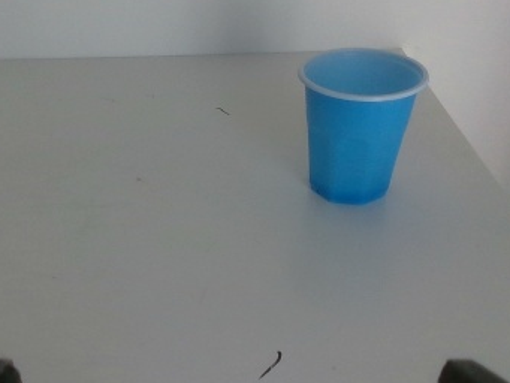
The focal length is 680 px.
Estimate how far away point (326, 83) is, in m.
0.417
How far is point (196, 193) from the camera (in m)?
0.440
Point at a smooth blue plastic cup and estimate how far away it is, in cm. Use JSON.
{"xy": [361, 123], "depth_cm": 37.9}
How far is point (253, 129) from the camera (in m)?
0.515
